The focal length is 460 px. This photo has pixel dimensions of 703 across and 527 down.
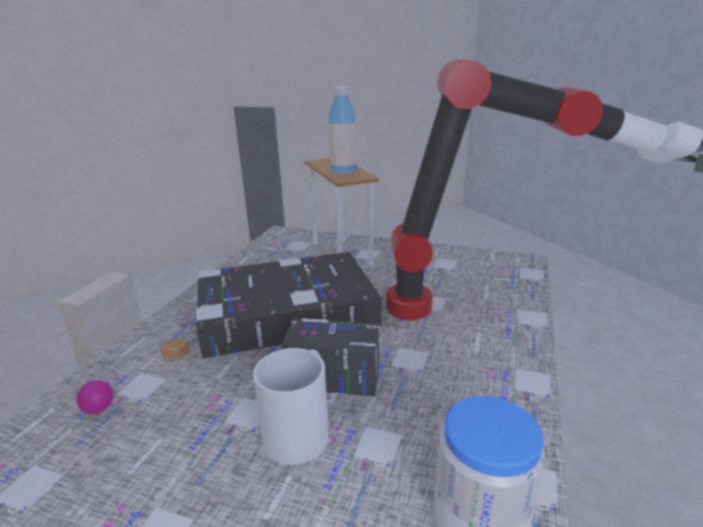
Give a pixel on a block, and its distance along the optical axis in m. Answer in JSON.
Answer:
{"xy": [175, 349], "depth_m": 0.694}

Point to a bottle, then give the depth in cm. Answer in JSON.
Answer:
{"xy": [342, 132], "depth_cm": 89.0}

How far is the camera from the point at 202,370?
677 mm

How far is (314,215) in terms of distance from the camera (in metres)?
1.065

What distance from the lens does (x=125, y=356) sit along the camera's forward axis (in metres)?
0.713

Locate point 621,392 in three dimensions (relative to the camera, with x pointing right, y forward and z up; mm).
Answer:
(1135, 1953, -543)

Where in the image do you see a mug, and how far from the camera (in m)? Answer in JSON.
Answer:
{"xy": [292, 412], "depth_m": 0.490}

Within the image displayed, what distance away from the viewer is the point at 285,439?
506 mm

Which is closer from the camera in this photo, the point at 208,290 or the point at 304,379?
the point at 304,379

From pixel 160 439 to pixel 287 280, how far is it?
1.076 ft

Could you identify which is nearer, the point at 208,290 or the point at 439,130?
the point at 439,130

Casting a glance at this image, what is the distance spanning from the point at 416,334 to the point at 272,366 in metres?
0.284

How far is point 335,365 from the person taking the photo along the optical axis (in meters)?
0.604

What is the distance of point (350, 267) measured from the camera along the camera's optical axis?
0.846 meters

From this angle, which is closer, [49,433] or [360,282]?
[49,433]

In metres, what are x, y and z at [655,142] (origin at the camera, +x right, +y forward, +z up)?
(0.445, 0.680, 0.178)

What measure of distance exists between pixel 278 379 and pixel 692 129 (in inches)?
26.25

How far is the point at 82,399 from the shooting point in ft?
1.898

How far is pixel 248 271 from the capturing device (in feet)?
2.753

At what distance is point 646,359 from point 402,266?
1.951 m

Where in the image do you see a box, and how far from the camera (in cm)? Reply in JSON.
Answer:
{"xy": [341, 352], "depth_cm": 59.5}
